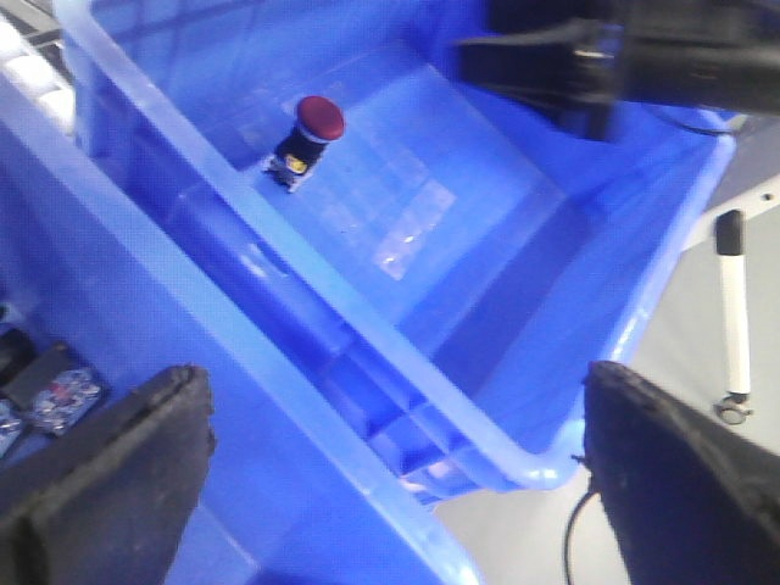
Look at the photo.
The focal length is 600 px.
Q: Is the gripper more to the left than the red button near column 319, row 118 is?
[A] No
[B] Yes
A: [A]
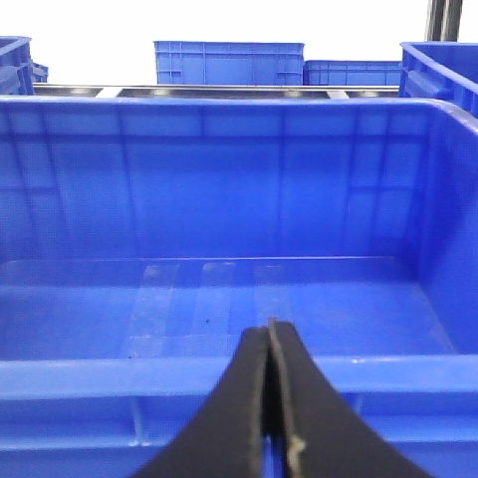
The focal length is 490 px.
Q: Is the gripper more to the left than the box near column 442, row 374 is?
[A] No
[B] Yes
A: [B]
